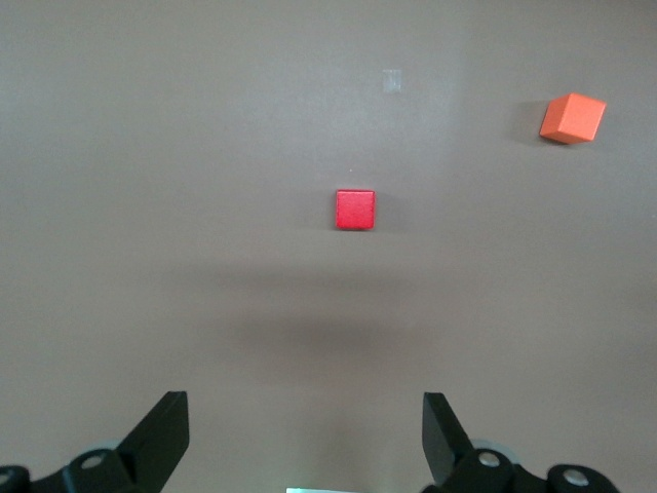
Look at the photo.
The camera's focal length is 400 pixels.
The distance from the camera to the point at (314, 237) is 57.5 cm.
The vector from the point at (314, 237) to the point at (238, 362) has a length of 22.6 cm.
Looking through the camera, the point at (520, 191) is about 56.5 cm away.
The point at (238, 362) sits 60.9 cm from the camera.
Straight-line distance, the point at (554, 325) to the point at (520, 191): 21.3 cm.
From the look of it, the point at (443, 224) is 57.3 cm from the camera.
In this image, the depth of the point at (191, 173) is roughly 55.6 cm.
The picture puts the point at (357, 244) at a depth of 57.7 cm.
